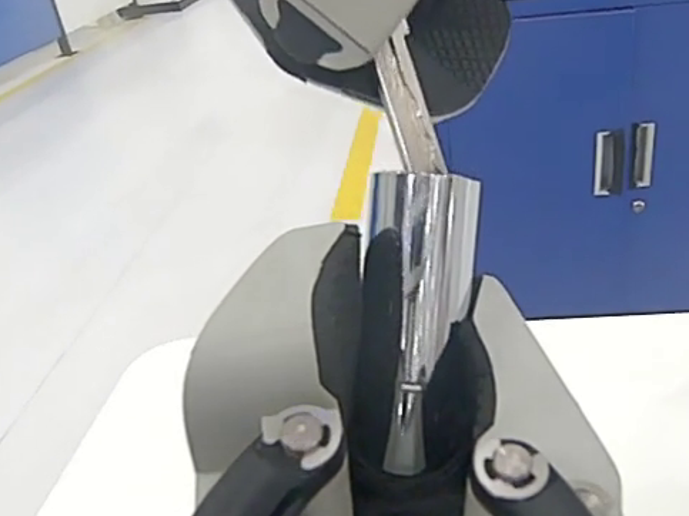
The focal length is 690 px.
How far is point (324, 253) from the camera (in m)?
0.11
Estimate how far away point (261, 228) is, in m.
2.19
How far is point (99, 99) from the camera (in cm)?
373.1
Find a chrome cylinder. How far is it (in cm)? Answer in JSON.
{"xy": [430, 214], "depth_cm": 10.9}
